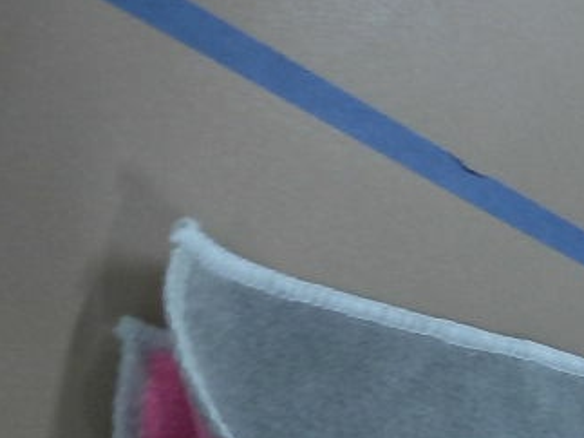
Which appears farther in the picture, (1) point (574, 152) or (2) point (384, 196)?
(1) point (574, 152)

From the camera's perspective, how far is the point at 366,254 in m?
0.23

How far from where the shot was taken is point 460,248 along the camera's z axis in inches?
9.62

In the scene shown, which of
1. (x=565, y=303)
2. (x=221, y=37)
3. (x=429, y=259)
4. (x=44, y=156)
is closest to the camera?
(x=44, y=156)

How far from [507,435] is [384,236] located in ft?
0.23

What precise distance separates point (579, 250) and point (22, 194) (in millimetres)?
172

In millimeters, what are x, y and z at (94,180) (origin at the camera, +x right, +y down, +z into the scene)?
(-46, -9, 196)

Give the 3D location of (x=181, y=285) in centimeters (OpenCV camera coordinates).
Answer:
(-2.7, 1.6, 20.2)

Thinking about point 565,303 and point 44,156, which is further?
point 565,303

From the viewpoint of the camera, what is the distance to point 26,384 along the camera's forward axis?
0.607 ft

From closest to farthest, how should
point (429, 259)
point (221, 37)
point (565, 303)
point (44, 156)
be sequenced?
point (44, 156) → point (221, 37) → point (429, 259) → point (565, 303)

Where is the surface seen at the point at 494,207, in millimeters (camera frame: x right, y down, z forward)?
(60, -3, 252)

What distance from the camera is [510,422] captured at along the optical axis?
24.5 cm

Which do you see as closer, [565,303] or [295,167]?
[295,167]

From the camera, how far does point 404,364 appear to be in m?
0.23

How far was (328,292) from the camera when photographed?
0.22 m

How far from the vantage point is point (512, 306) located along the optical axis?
252mm

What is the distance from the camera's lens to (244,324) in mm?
210

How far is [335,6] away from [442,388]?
0.357ft

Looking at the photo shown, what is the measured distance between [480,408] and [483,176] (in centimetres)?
6.8

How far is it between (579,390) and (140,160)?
15.5 centimetres

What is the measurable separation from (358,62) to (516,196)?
0.216 ft

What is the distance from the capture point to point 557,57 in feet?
0.88
